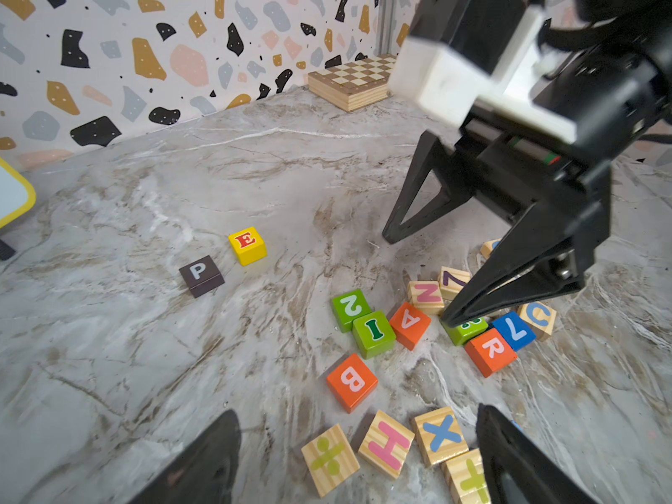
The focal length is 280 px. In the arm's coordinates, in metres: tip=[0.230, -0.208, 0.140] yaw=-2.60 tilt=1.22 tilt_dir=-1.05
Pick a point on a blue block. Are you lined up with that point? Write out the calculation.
Blue block: pixel (515, 331)
Spot straight below the gripper: (349, 480)
Gap right in the image: about 0.148 m
Gap up in the image: about 0.105 m
Image right, in the arm's axes = (cos(yaw), sin(yaw)) = (cos(-2.60), sin(-2.60)) = (-0.857, -0.516)
Image up, in the arm's axes = (-sin(yaw), cos(yaw)) = (0.516, -0.857)
Move = gap right * image right + gap up * image up = 0.148 * (-0.857, -0.516) + 0.105 * (0.516, -0.857) = (-0.073, -0.166) m
Target = tip + move = (0.230, -0.208) + (-0.073, -0.166) = (0.157, -0.374) m
Distance to move = sqrt((-0.073)^2 + (-0.166)^2) = 0.181 m
Lined up (within 0.02 m)? 0.181 >= 0.02, so no
